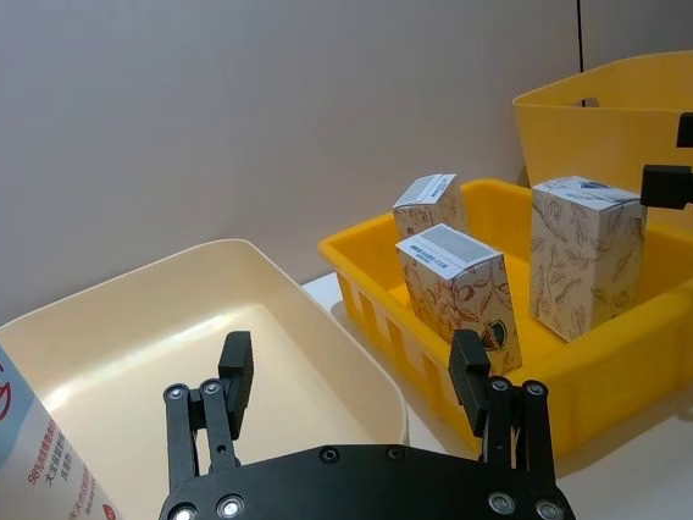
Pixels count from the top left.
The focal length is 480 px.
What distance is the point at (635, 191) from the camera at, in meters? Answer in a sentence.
The camera is 0.410 metres from the point at (635, 191).
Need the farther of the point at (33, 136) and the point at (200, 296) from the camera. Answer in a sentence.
That would be the point at (200, 296).
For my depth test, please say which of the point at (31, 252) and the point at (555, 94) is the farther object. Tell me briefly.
Probably the point at (555, 94).
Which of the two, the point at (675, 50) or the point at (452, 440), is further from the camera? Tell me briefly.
the point at (675, 50)
